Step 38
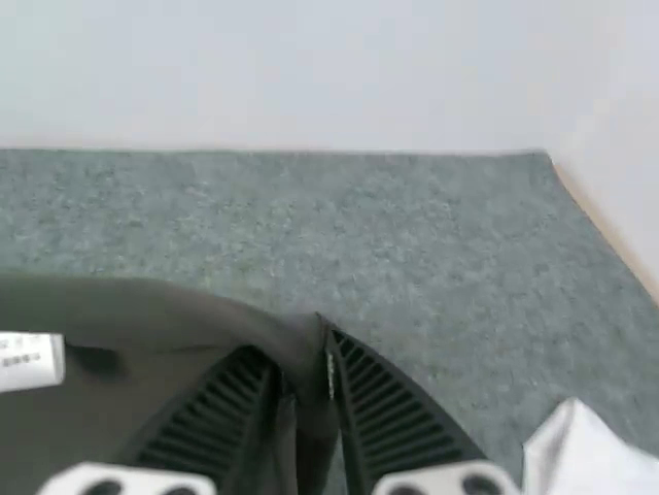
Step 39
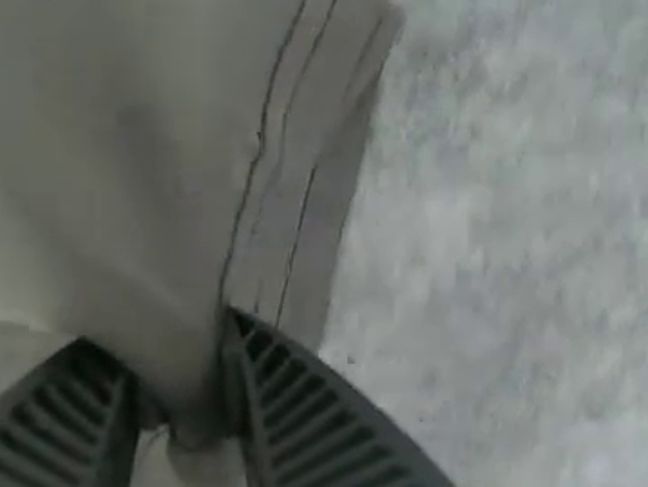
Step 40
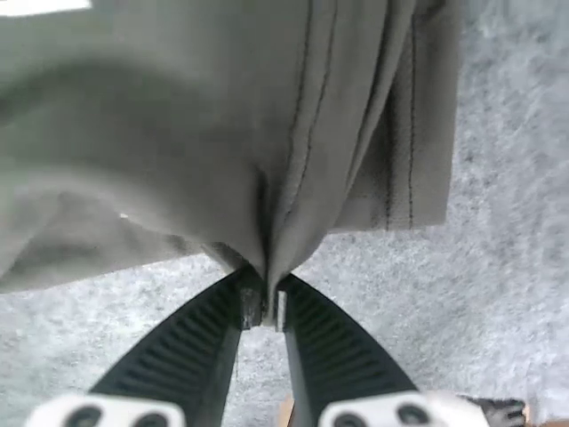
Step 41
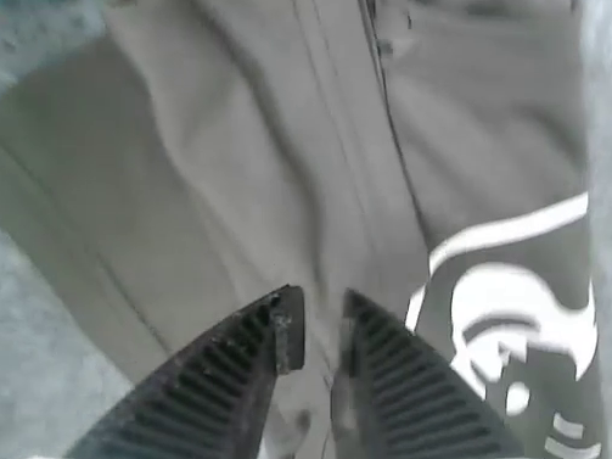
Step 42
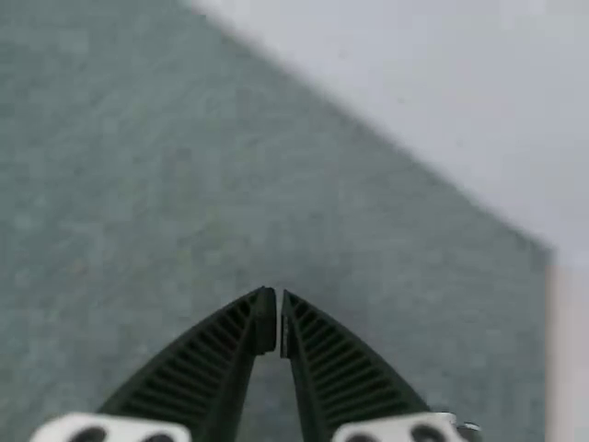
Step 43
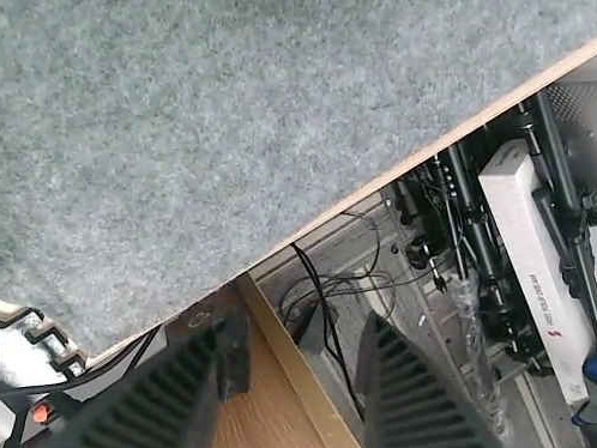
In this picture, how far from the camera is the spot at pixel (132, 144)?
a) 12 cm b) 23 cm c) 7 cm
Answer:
b) 23 cm
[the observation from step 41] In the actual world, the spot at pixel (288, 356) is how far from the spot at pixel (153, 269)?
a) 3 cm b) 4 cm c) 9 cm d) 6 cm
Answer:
c) 9 cm
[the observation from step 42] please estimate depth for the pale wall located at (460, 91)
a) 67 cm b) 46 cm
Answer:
b) 46 cm
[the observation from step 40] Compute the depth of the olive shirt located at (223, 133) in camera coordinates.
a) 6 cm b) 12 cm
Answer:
b) 12 cm
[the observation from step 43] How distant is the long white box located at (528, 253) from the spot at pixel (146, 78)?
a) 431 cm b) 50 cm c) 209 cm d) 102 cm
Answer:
d) 102 cm
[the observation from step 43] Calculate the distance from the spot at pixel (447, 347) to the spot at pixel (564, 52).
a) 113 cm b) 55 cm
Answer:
a) 113 cm
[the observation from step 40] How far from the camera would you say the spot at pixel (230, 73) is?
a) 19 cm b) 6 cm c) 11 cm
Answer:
c) 11 cm
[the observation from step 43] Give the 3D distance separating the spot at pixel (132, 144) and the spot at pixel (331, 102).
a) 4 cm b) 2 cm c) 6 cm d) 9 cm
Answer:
d) 9 cm
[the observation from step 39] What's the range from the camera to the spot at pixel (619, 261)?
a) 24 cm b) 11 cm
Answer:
a) 24 cm
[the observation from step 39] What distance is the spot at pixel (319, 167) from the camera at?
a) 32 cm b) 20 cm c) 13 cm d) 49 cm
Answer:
b) 20 cm
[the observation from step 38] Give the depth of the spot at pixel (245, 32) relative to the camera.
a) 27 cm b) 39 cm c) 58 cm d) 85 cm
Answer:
b) 39 cm
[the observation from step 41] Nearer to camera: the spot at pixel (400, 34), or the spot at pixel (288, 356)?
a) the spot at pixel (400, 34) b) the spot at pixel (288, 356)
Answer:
b) the spot at pixel (288, 356)
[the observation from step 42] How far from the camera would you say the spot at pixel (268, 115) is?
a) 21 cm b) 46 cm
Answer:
b) 46 cm
